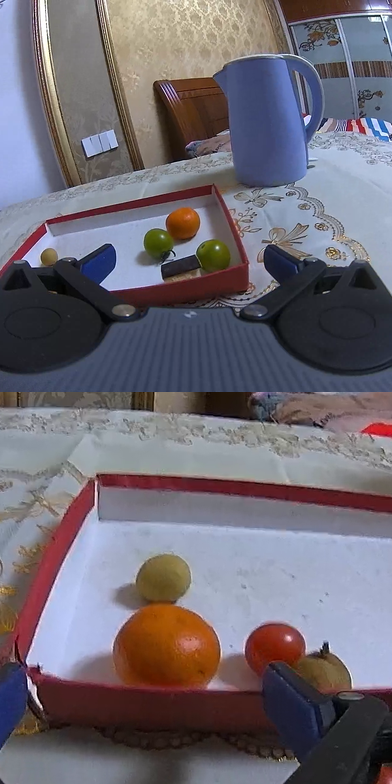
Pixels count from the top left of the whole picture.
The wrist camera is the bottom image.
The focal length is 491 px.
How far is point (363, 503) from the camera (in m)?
0.334
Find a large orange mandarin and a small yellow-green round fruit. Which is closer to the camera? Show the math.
Large orange mandarin: pixel (167, 645), depth ~ 18.5 cm
Small yellow-green round fruit: pixel (164, 578), depth ~ 25.3 cm
Comparison: 18.5 < 25.3
Closer to the camera: large orange mandarin
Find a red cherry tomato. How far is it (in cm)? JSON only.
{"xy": [275, 647], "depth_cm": 20.4}
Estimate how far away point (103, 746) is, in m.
0.180
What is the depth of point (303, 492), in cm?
33.4
